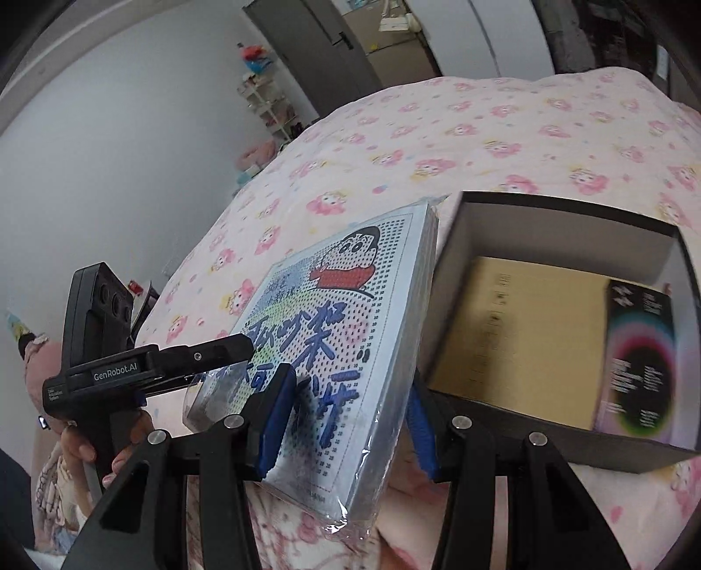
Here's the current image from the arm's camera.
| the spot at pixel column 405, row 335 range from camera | 0.101 m. |
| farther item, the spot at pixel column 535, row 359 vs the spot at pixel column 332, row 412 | The spot at pixel column 535, row 359. |
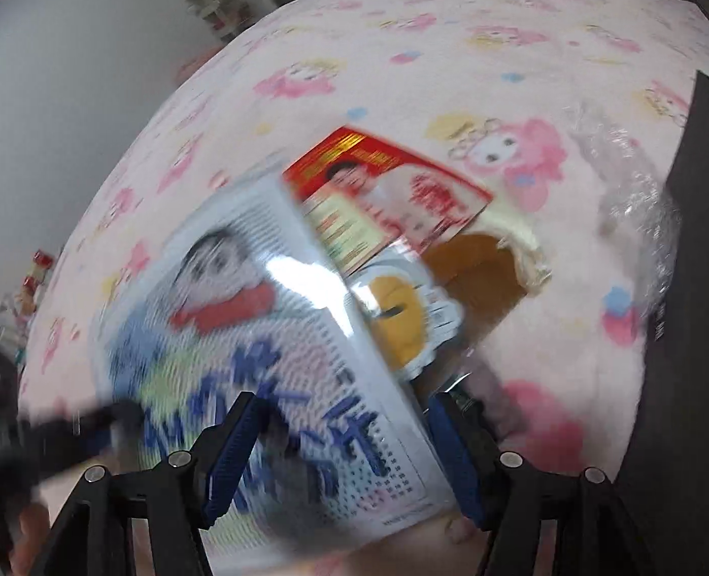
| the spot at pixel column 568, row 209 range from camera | 0.139 m. |
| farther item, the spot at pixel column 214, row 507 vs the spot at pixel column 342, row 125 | The spot at pixel column 342, row 125. |
